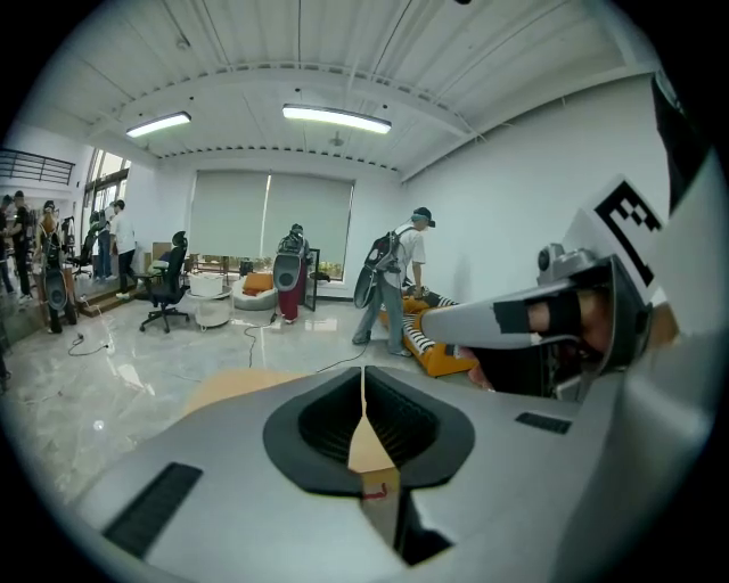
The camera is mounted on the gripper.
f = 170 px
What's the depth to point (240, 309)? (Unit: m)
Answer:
2.32 meters
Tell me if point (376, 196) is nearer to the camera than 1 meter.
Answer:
no
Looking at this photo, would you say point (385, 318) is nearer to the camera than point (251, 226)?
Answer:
yes
